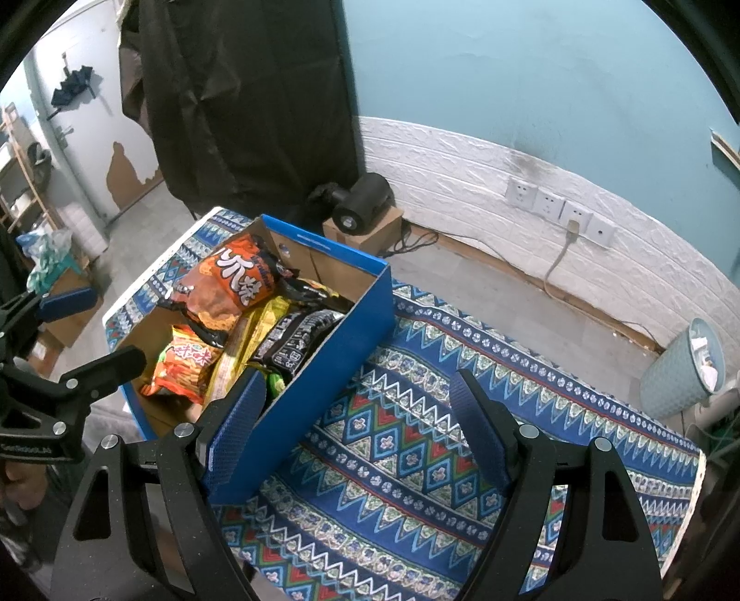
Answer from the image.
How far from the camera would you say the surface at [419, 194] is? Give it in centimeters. 90.1 centimeters
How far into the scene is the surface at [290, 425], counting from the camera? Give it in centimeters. 25.2 centimeters
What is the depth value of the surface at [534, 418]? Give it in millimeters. 273 millimeters
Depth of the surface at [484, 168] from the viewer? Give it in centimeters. 68.4 centimeters
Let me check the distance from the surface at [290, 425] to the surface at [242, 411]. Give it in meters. 0.191 meters
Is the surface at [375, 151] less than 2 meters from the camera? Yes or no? yes
